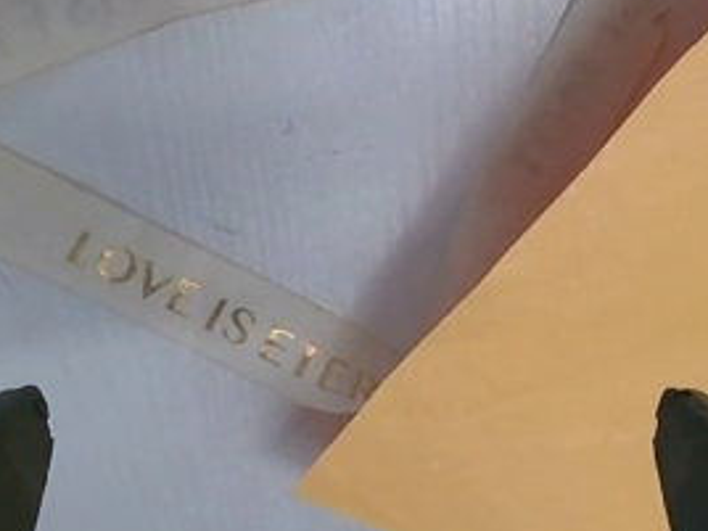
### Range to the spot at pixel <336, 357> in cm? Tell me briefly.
The camera is 27.1 cm from the spot at pixel <336, 357>.

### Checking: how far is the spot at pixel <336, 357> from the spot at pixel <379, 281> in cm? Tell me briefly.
It comes to 2.4 cm.

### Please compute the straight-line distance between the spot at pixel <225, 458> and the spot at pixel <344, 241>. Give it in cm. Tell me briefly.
I'd say 6.9 cm.

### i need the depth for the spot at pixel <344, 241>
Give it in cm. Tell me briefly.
About 25.9 cm from the camera.

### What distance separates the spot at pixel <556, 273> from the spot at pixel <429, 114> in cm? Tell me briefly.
Roughly 5.1 cm.

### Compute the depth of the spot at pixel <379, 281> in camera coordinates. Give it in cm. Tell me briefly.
Its depth is about 26.4 cm.

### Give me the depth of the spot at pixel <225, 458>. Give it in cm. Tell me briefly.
Roughly 27.9 cm.

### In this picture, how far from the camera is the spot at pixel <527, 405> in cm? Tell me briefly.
It's about 28.0 cm away.

